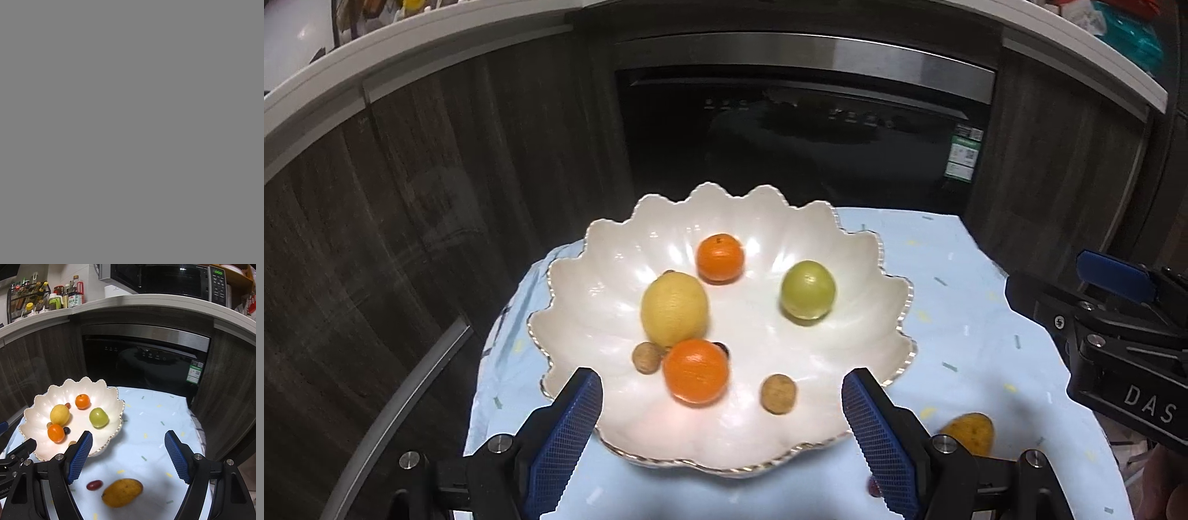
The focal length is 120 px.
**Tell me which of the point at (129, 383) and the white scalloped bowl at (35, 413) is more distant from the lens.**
The point at (129, 383).

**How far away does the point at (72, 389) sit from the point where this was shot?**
365mm.

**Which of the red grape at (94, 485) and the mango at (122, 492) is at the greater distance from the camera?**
The red grape.

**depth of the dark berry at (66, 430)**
268mm.

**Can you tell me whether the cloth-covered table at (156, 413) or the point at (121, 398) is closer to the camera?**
The cloth-covered table at (156, 413).

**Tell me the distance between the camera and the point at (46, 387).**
524mm.

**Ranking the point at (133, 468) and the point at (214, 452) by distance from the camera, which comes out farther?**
The point at (214, 452).

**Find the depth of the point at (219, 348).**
284mm.

